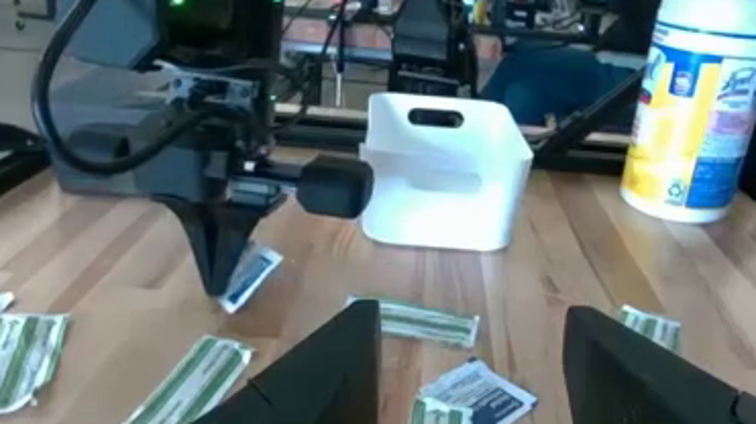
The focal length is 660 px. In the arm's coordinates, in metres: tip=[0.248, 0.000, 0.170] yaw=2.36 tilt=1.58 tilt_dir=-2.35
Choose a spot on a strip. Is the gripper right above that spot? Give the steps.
Strip: at (188, 392)
Spot straight below the gripper: below the image
Error right in the image: about -0.129 m
Error up in the image: about 0.209 m
Image right, in the arm's axes = (cos(yaw), sin(yaw)) = (cos(2.36), sin(2.36)) = (-0.710, 0.704)
Image up, in the arm's axes = (-sin(yaw), cos(yaw)) = (-0.704, -0.710)
Move = error right * image right + error up * image up = -0.129 * (-0.710, 0.704) + 0.209 * (-0.704, -0.710) = (-0.056, -0.239) m
Goal = tip + move = (0.248, 0.000) + (-0.056, -0.239) = (0.192, -0.239) m
Length of the move = sqrt((-0.056)^2 + (-0.239)^2) = 0.245 m
Lined up (within 0.02 m)? 0.245 >= 0.02, so no
